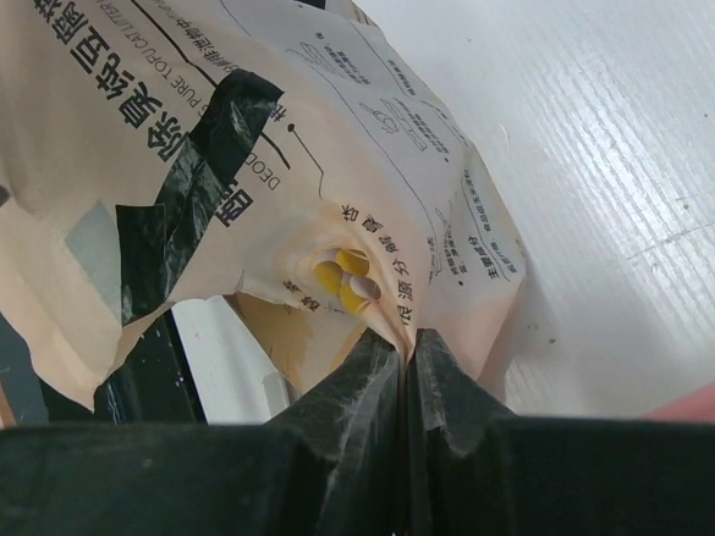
Query: From the wrist camera, does the bag near (x=142, y=130) show up left or right of the gripper?
Result: Left
Query: The bag near (x=142, y=130): still ahead of the fingertips after they advance 8 centimetres in the direction they face? Yes or no?
Result: No
